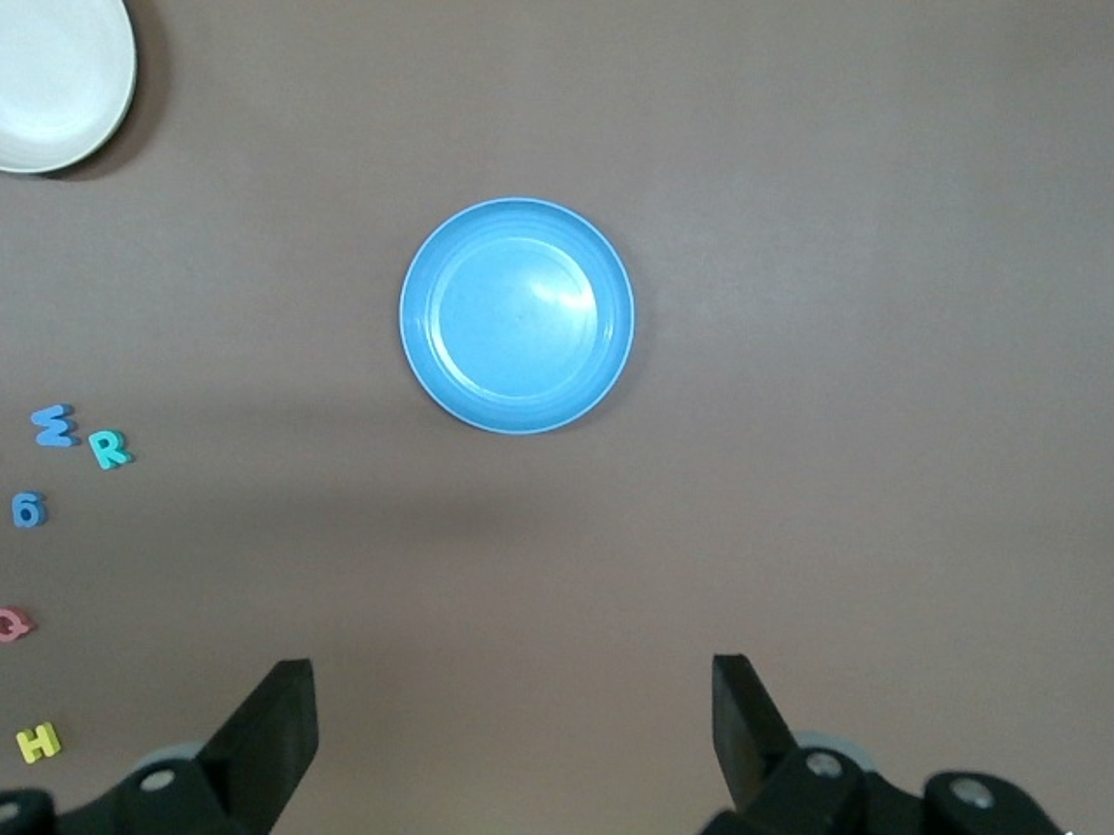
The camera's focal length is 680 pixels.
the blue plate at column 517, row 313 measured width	19.8 centimetres.
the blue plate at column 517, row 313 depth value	58.4 centimetres.
